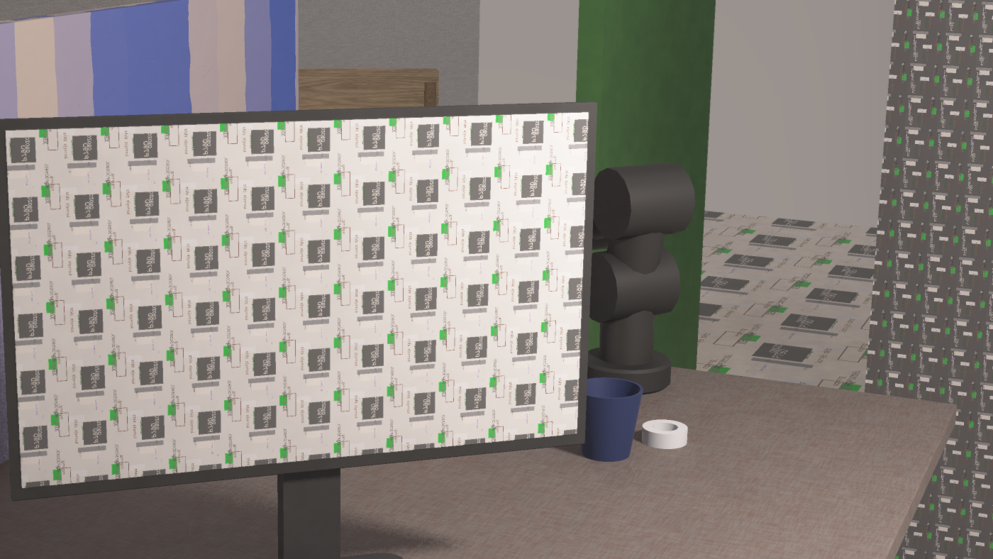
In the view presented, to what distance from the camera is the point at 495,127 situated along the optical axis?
1602 mm

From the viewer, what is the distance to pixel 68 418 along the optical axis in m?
1.53

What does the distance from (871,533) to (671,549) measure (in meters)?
0.23

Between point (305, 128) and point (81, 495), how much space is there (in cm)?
60.8

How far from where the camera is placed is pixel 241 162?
5.016ft

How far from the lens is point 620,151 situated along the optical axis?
3389 mm

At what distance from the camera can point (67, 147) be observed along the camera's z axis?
1.47 m

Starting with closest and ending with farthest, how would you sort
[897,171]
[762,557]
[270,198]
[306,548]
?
[270,198] < [306,548] < [762,557] < [897,171]

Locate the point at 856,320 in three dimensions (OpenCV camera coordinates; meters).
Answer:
(1.082, 0.123, 5.220)

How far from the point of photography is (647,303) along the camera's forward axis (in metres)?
2.31

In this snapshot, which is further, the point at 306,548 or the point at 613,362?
the point at 613,362

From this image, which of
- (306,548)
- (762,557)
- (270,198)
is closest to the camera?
(270,198)

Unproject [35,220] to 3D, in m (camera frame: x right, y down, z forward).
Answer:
(-0.393, -0.050, 1.480)

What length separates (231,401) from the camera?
1578 millimetres

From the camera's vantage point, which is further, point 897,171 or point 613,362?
point 897,171

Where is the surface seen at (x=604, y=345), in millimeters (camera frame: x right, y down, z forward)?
(146, 89, 2347)

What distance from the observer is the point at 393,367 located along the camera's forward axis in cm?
162.4

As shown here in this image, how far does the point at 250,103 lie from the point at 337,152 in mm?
942

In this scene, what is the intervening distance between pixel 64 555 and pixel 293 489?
0.29 meters

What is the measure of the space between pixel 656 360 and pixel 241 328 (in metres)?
0.91

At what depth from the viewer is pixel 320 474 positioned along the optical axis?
5.365 ft

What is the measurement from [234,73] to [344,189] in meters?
0.90
